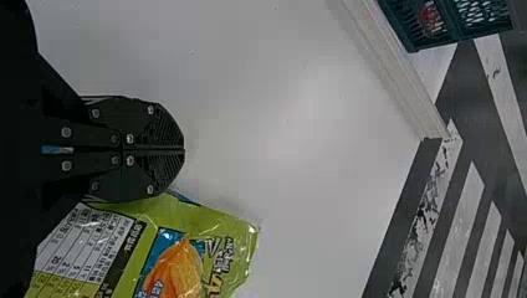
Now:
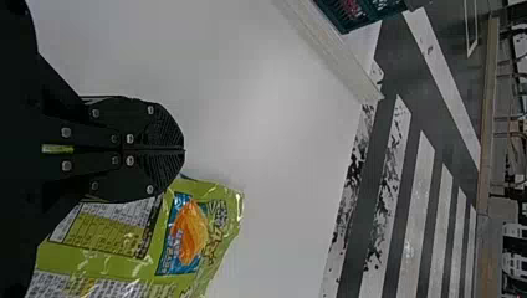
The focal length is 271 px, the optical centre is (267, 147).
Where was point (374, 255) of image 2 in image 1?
[398, 290]
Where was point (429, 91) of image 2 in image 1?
[487, 118]
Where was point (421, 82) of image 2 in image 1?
[482, 106]
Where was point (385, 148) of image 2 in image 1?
[428, 176]
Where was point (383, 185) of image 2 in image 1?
[419, 216]
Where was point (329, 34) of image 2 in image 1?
[395, 52]
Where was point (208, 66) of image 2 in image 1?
[229, 82]
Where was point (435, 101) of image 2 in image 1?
[493, 130]
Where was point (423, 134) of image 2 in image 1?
[473, 166]
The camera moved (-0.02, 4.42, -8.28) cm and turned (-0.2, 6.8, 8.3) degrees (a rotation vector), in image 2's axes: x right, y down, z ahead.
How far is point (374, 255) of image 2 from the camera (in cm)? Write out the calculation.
Same point in image 1: (398, 290)
Lens distortion: small
Corrected for the turn = (398, 290) rotated by (0.2, -6.8, -8.3) degrees = (378, 264)
Parallax in y = 264 - 255 = 9 px, too small to triangulate
Depth by eye ~ 221.5 cm
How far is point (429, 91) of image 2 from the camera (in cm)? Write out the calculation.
Same point in image 1: (487, 118)
Lens distortion: small
Corrected for the turn = (487, 118) rotated by (0.2, -6.8, -8.3) degrees = (432, 93)
Parallax in x = 432 - 429 = 3 px, too small to triangulate
Depth by eye ~ 324.6 cm
